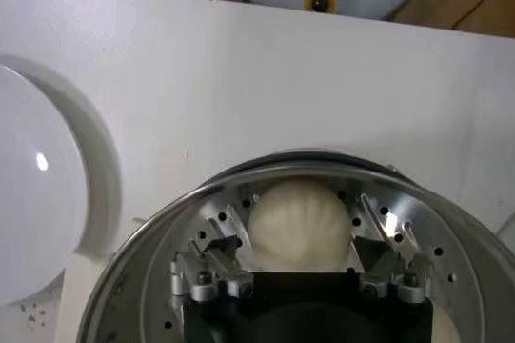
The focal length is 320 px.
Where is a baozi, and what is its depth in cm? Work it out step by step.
Location: (298, 224)
Opposite edges: (247, 225), (351, 225)
Size in the image = 351 - 247 = 104 px
Physical size ≈ 7.2 cm
Depth = focal length * physical size / size in the image = 320 * 7.2 / 104 = 22.2 cm
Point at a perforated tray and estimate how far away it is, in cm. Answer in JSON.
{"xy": [449, 277], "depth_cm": 25.0}
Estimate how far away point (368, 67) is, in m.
0.38
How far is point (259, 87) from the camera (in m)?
0.39
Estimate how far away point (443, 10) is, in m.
1.07
